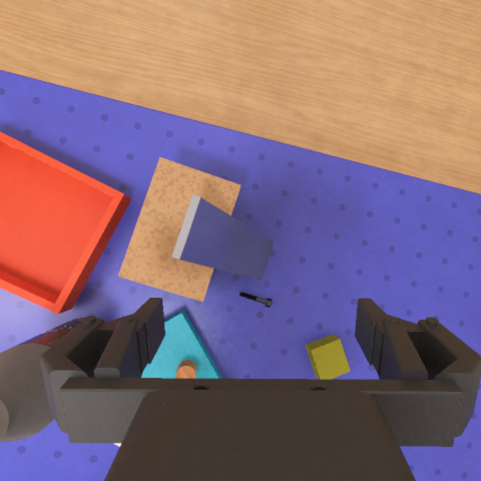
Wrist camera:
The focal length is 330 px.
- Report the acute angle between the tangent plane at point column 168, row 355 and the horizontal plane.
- Approximately 0 degrees.
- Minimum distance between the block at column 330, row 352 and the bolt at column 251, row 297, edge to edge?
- Approximately 5.3 centimetres.
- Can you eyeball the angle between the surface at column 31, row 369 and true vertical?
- Approximately 25 degrees.
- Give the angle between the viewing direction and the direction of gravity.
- Approximately 6 degrees.
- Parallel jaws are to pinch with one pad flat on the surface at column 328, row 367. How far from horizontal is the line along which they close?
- Approximately 90 degrees.
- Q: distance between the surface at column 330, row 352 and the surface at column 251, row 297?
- Approximately 9.2 centimetres.
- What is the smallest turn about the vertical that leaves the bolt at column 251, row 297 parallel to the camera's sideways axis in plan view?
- Approximately 18 degrees.
